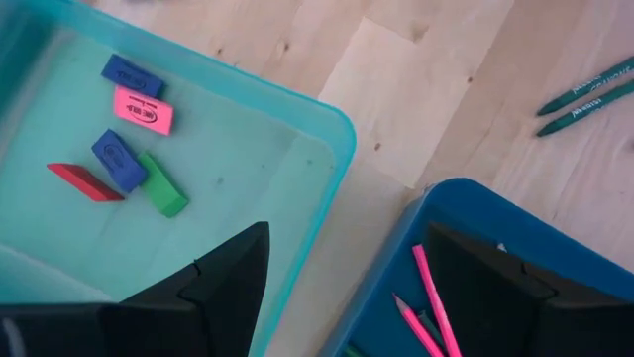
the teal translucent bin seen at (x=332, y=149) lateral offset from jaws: left by 0.1 cm
